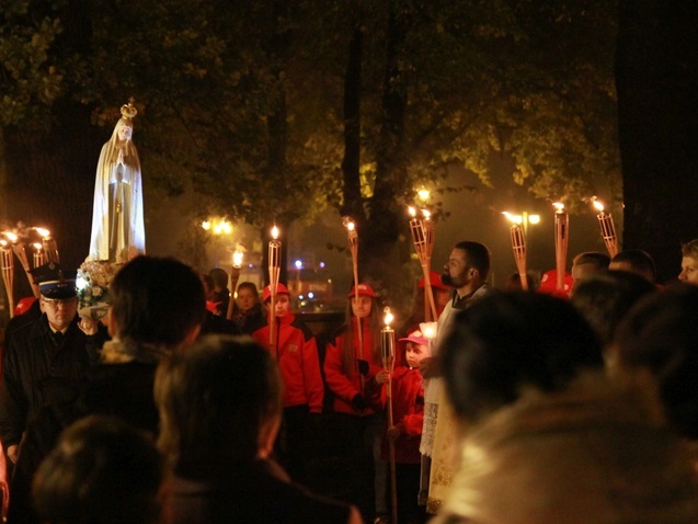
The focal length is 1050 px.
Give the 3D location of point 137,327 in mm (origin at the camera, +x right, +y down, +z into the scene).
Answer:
(-704, 217, 3487)

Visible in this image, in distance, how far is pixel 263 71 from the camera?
1565 cm

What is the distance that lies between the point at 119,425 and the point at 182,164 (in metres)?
17.2

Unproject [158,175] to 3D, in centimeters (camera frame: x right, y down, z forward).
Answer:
(-372, -168, 2043)

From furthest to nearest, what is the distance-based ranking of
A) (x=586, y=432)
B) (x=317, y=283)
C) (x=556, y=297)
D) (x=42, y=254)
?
(x=317, y=283), (x=42, y=254), (x=556, y=297), (x=586, y=432)

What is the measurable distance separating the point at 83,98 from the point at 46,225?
163 centimetres

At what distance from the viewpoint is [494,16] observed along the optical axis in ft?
60.7

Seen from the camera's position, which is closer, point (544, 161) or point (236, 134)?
point (236, 134)

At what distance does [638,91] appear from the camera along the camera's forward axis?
1039cm

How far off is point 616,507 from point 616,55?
9594 mm

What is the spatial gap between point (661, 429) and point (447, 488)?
16.5 feet

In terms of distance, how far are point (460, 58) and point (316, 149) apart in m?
11.1

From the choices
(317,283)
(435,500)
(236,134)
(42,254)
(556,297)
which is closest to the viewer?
(556,297)

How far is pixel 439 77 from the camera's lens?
18302mm

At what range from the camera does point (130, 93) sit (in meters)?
13.2

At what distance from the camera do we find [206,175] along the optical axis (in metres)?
18.0

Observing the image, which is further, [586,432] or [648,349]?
[648,349]

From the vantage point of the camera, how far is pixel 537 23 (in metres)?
21.7

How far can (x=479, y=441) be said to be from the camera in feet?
6.52

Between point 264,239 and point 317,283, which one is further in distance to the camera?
point 317,283

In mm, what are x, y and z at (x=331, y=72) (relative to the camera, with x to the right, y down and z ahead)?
(-423, -4562, 25252)

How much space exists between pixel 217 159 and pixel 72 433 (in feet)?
49.6

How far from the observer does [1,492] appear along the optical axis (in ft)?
21.3
